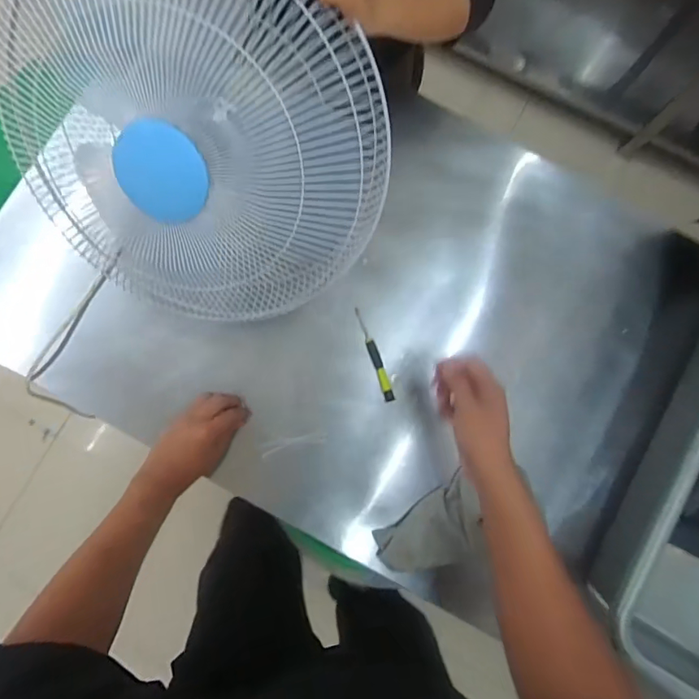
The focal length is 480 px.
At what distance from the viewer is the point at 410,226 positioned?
73.0 centimetres

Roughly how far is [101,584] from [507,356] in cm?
57.7

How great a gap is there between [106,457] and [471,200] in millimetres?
1339

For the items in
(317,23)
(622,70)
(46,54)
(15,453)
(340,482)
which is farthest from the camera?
(622,70)

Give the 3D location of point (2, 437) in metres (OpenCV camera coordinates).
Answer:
(-1.039, 0.264, 1.452)

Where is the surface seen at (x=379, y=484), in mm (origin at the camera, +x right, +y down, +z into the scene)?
(43, 192, 695)

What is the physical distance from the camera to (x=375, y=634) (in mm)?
738

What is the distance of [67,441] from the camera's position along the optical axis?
1.486 metres

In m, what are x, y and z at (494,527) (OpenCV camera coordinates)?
(0.149, 0.182, 0.500)

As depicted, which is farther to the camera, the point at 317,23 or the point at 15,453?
the point at 15,453

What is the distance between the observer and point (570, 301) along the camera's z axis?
2.350 ft

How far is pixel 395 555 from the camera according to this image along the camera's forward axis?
0.667 m

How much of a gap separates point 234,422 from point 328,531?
20.5 centimetres

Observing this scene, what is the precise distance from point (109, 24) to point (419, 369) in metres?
0.558

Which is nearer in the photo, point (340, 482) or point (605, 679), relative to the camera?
point (605, 679)

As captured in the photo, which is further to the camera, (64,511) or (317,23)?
(64,511)

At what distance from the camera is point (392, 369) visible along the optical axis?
2.305 feet

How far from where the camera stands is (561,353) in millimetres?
720

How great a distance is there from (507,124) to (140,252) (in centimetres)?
140.7

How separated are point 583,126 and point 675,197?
1.233 ft

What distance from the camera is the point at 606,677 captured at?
0.434 m

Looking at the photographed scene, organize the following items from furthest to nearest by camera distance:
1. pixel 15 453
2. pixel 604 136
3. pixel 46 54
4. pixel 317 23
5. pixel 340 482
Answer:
pixel 604 136
pixel 15 453
pixel 340 482
pixel 46 54
pixel 317 23

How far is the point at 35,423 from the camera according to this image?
4.799 feet
